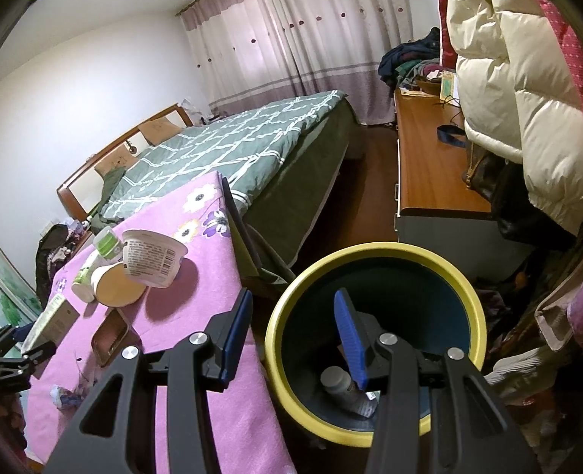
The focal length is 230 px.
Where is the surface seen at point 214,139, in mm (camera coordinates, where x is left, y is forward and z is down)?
(619, 1684, -782)

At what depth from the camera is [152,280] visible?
232 millimetres

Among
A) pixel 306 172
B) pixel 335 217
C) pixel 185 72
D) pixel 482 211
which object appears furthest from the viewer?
pixel 185 72

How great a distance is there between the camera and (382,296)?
30.4cm

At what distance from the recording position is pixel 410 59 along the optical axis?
4.251ft

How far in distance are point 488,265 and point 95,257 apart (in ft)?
3.014

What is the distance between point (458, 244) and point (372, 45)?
2.491 m

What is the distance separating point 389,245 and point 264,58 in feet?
10.036

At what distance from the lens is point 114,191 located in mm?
1557

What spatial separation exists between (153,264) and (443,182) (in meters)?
0.649

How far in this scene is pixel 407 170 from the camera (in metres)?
0.599

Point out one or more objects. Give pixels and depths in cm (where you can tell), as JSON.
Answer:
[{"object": "carton", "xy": [54, 323]}, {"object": "grey-capped bottle", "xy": [344, 387], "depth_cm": 29.7}]

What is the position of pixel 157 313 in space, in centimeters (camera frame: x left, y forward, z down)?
(16.1, 23.7, 9.2)

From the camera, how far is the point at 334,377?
12.09 inches

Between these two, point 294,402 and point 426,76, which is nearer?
point 294,402

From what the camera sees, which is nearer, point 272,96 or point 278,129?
point 278,129

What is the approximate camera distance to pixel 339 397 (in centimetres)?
29.6

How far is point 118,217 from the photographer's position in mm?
1171
